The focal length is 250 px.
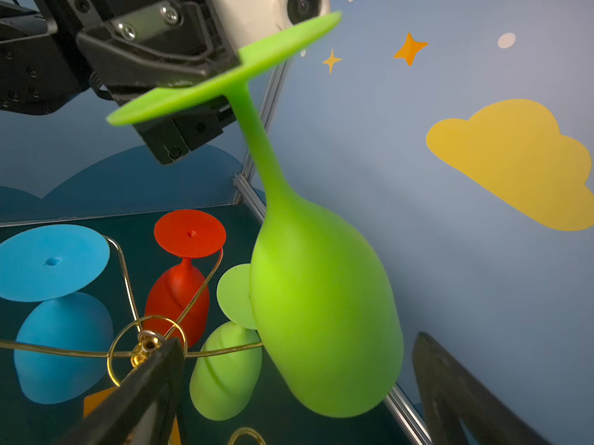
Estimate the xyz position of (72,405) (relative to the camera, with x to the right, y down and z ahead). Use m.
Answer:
(-0.348, 0.264, 0.408)

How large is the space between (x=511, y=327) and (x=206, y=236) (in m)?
0.499

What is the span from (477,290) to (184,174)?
2.609 ft

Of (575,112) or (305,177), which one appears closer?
(575,112)

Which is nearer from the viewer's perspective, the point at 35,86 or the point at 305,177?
the point at 35,86

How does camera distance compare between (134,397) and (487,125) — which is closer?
(134,397)

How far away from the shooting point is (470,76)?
419 millimetres

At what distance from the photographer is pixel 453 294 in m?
0.491

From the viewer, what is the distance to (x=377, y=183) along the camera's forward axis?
1.874 ft

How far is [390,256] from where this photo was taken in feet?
1.880

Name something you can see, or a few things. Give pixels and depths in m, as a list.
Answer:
- bowl (319, 309): 0.117 m
- rack (147, 344): 0.210 m

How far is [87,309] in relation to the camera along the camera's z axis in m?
0.264

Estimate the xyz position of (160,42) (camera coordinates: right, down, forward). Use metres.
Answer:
(-0.065, -0.081, 0.114)

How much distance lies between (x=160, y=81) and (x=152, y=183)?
74.8 centimetres

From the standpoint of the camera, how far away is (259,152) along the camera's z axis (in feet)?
0.323

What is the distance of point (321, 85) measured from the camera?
653 mm

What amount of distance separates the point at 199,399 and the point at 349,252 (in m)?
0.306

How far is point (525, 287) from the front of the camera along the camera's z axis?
41.2 centimetres
